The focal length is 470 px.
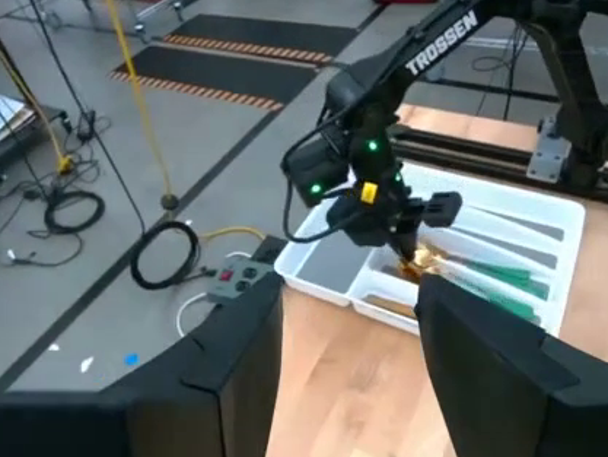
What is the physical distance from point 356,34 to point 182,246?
79.65 inches

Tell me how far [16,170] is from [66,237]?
0.756m

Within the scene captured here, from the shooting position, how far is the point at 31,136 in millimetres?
2707

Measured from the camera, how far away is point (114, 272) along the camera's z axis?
197.6cm

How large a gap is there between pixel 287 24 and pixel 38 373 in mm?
2805

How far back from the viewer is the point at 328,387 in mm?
613

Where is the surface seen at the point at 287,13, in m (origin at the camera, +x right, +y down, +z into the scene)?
(-0.123, -1.640, 3.574)

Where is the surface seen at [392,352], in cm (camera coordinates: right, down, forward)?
(12.0, 16.6, 63.6)

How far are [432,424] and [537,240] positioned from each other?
328 mm

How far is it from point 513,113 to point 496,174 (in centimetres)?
168.5

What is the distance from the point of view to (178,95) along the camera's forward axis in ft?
9.620

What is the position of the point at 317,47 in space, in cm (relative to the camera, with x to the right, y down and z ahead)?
(8.7, -120.4, 311.9)

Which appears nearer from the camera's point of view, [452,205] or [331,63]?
[452,205]

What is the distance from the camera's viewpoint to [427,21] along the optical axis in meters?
0.519

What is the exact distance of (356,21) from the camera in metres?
3.318

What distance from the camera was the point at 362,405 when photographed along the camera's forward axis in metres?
0.592

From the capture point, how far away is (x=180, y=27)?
12.101ft

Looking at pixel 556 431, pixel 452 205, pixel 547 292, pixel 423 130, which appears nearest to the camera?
pixel 556 431

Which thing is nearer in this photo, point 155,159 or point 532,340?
point 532,340

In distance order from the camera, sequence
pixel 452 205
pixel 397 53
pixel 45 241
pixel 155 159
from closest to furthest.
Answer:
pixel 397 53, pixel 452 205, pixel 45 241, pixel 155 159

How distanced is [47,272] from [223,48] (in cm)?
199.3

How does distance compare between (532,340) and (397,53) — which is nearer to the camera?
(532,340)

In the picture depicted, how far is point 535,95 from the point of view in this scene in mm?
2370
